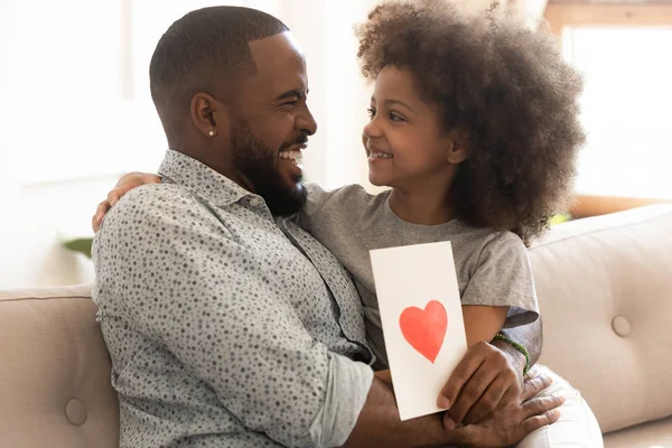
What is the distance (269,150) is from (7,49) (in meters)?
0.76

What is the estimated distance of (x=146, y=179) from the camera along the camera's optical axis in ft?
5.52

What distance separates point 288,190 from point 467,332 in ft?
1.23

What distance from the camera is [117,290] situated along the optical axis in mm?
1435

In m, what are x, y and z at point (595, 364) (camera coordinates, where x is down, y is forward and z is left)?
(0.30, 2.20, -0.56)

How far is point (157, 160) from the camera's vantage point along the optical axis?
104 inches

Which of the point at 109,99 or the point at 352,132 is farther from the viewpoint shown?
the point at 352,132

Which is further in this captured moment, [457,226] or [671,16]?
[671,16]

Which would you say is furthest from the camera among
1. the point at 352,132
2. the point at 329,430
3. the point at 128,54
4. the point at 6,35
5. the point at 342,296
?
the point at 352,132

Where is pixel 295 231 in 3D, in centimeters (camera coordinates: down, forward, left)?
(1, 176, 7)

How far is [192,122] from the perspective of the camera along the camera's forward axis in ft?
5.38

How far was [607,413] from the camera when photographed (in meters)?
2.21

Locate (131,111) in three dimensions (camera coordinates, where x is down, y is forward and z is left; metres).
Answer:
(-0.28, 2.51, 0.50)

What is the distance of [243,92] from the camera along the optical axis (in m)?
1.63

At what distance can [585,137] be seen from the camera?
181cm

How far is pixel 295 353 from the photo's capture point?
1.39 meters

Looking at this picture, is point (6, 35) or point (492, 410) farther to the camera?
point (6, 35)

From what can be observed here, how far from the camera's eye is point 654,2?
11.0 feet

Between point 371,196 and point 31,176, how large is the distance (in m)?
0.79

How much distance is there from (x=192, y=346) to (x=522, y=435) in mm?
579

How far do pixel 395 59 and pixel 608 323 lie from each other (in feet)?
2.82

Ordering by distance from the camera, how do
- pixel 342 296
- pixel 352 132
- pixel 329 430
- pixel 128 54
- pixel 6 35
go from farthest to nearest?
pixel 352 132
pixel 128 54
pixel 6 35
pixel 342 296
pixel 329 430

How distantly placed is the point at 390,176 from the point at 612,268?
755 millimetres
